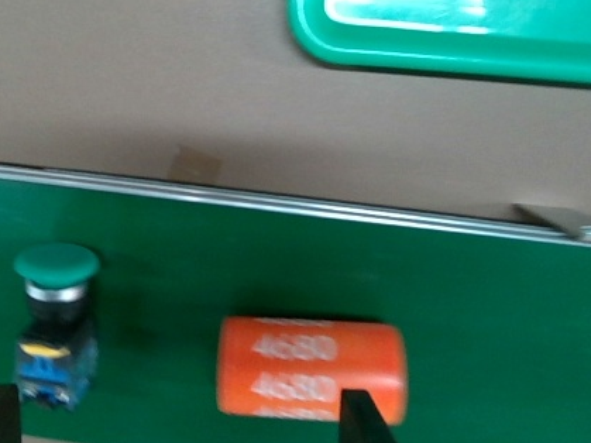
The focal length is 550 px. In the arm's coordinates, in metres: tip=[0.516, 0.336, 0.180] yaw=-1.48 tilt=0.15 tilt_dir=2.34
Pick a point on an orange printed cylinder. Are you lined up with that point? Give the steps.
Orange printed cylinder: pixel (281, 367)
Where the gripper would land: (222, 278)
Offset right in the image ≈ 0.030 m
Offset up in the image ≈ -0.029 m
Image right, in the arm's axes = (cos(yaw), sin(yaw)) = (cos(-1.48), sin(-1.48)) = (0.091, -0.996)
Image up, in the arm's axes = (-sin(yaw), cos(yaw)) = (0.996, 0.091)
Move = offset right · image right + offset up · image up = 0.030 · (0.091, -0.996) + (-0.029) · (0.996, 0.091) = (-0.026, -0.033) m
New position = tip + move = (0.516, 0.336) + (-0.026, -0.033) = (0.490, 0.303) m
Distance to move = √((-0.026)² + (-0.033)²) = 0.042 m
Lined up (within 0.02 m)? 0.042 ≥ 0.02, so no
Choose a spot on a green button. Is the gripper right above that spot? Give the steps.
Green button: pixel (52, 265)
Where the gripper would land: (222, 278)
Offset right in the image ≈ -0.079 m
Offset up in the image ≈ 0.010 m
Image right, in the arm's axes = (cos(yaw), sin(yaw)) = (cos(-1.48), sin(-1.48)) = (0.091, -0.996)
Image up, in the arm's axes = (-sin(yaw), cos(yaw)) = (0.996, 0.091)
Move = offset right · image right + offset up · image up = -0.079 · (0.091, -0.996) + 0.010 · (0.996, 0.091) = (0.003, 0.080) m
New position = tip + move = (0.516, 0.336) + (0.003, 0.080) = (0.519, 0.416) m
Distance to move = √(0.003² + 0.080²) = 0.080 m
Lined up (within 0.02 m)? 0.080 ≥ 0.02, so no
